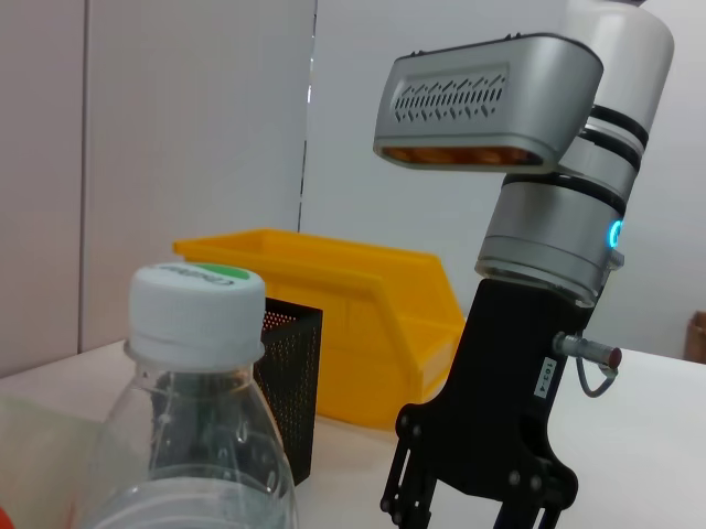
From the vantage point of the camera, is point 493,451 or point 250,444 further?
point 493,451

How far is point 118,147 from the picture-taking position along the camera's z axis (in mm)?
621

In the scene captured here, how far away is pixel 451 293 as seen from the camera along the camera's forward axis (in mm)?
605

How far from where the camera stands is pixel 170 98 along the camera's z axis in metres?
0.676

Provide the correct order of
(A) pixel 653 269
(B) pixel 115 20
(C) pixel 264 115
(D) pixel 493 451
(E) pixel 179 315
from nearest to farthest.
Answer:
(E) pixel 179 315, (D) pixel 493 451, (B) pixel 115 20, (C) pixel 264 115, (A) pixel 653 269

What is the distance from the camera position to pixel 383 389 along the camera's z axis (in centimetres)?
50.1

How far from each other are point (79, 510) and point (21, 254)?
0.440 meters

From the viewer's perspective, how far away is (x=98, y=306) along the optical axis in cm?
63.4

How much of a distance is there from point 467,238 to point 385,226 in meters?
0.115

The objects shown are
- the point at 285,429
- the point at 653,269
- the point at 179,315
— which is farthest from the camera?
the point at 653,269

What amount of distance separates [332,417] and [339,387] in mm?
27

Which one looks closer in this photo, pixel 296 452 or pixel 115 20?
pixel 296 452

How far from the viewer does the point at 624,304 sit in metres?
2.510

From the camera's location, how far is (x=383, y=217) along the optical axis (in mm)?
935

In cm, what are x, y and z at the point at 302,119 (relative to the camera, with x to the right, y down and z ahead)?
(-6.0, -20.7, 94.0)

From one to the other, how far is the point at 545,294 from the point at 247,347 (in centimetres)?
15.8

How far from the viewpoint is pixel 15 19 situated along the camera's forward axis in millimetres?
507

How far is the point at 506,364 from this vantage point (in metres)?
0.279

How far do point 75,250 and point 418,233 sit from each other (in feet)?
1.539

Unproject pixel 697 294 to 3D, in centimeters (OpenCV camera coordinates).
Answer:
(124.9, 9.7, 241.0)

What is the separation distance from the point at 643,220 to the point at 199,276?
8.300 feet

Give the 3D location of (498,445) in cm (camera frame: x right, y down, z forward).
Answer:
(6.2, 7.3, 27.5)

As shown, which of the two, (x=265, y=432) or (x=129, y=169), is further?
(x=129, y=169)
